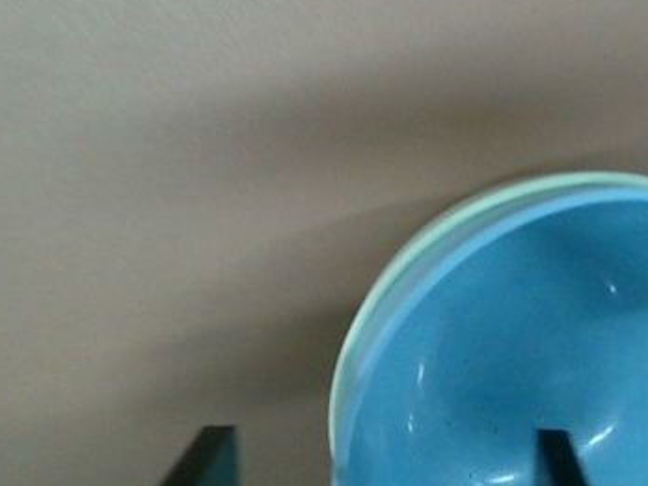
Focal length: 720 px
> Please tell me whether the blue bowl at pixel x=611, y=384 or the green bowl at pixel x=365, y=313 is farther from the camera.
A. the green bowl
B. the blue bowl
B
